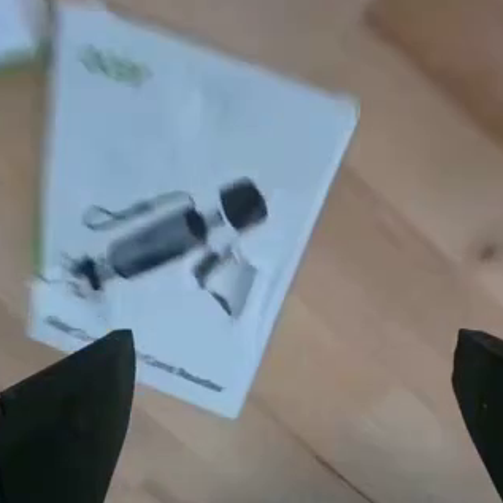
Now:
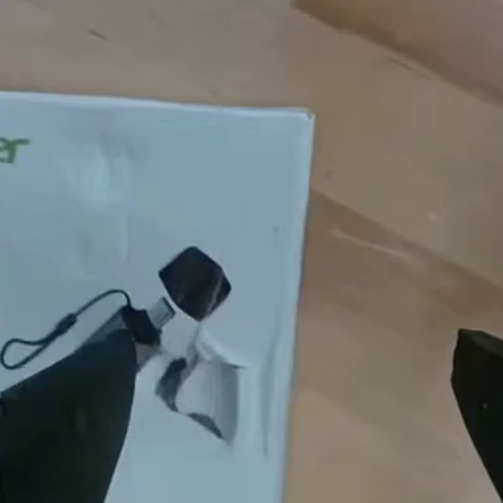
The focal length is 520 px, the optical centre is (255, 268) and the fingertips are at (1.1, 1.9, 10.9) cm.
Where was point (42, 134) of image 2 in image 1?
[163, 70]
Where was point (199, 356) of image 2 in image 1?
[231, 254]
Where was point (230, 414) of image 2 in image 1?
[241, 300]
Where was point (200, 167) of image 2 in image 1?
[267, 126]
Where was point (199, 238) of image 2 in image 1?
[252, 171]
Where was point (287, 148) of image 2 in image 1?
[332, 127]
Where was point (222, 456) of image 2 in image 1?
[227, 326]
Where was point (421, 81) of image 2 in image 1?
[438, 104]
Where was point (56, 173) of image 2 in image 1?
[159, 100]
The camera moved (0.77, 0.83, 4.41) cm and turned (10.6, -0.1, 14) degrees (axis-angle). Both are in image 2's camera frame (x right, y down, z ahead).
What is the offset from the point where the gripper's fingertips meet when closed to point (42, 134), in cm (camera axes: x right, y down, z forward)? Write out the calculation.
Same point in image 1: (163, 70)
Lens distortion: small
With the camera's turn undone = (163, 70) rotated by (-10.6, 0.1, -14) degrees = (136, 199)
Shift in x = 136 - 42 = 94 px
Pixels from centre = 136 - 255 = -119 px
Depth = (focal length * move right - pixels from centre * move ahead) / shift = (520 * 0.77 - (-119) * 4.41) / 94 = (400.4 - (-524.79)) / 94 = 925.19 / 94 = 9.8 cm
Right of the camera = (x - centre x) * depth / focal length = (42 - 255) * 9.8 / 520 = -4.0 cm
Down from the camera = (y - centre y) * depth / focal length = (134 - 268) * 9.8 / 520 = -2.5 cm
Offset = (right, down, depth) - fingertips = (-4.0, -2.5, 9.8) - (1.1, 1.9, 10.9) = (-5.1, -4.4, -1.1) cm
Between the fingers? no
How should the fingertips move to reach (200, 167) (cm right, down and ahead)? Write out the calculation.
Same point in image 1: (267, 126)
Lens distortion: small
With the camera's turn undone = (267, 126) rotated by (-10.6, 0.1, -14) degrees = (245, 226)
Shift in y = 226 - 167 = 59 px
Pixels from centre = 226 - 268 = -42 px
Depth = (focal length * move down - pixels from centre * move ahead) / shift = (520 * 0.83 - (-42) * 4.41) / 59 = (431.6 - (-185.22)) / 59 = 616.82 / 59 = 10.5 cm
Right of the camera = (x - centre x) * depth / focal length = (200 - 255) * 10.5 / 520 = -1.1 cm
Down from the camera = (y - centre y) * depth / focal length = (167 - 268) * 10.5 / 520 = -2.0 cm
Offset = (right, down, depth) - fingertips = (-1.1, -2.0, 10.5) - (1.1, 1.9, 10.9) = (-2.2, -3.9, -0.4) cm
Between the fingers? no
